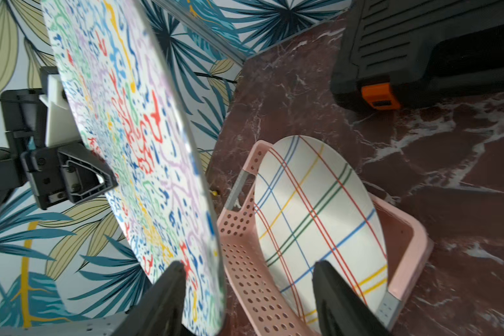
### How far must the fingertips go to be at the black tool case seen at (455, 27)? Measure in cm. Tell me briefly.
About 31 cm from the black tool case.

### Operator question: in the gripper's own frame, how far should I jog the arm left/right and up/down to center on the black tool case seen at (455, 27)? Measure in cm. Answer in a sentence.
Go 22 cm to the right and 9 cm up.

